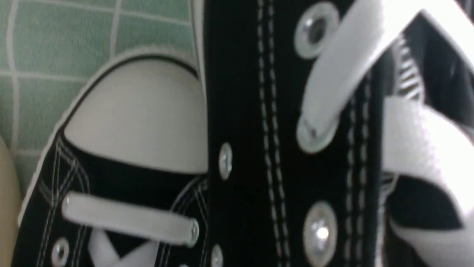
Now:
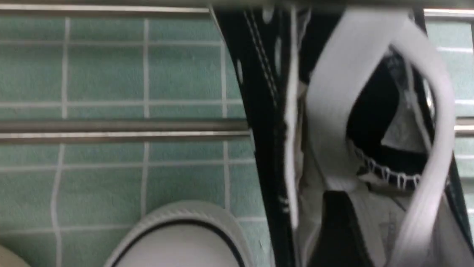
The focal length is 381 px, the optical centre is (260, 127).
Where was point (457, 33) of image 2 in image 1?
out of view
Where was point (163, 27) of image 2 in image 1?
out of view
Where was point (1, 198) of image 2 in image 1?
out of view
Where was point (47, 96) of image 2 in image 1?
out of view
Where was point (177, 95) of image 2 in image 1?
out of view
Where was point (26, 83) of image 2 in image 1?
out of view
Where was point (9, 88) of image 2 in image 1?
out of view
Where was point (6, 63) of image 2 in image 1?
out of view
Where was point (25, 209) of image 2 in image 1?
out of view
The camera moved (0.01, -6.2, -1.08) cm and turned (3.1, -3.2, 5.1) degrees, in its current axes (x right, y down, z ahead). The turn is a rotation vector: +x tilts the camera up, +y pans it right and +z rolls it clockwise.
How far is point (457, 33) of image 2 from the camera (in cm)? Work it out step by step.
In image 1: out of view, so can't triangulate
Estimated depth ≈ 26.6 cm
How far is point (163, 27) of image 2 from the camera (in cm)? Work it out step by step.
In image 1: out of view, so can't triangulate
Estimated depth ≈ 24.3 cm
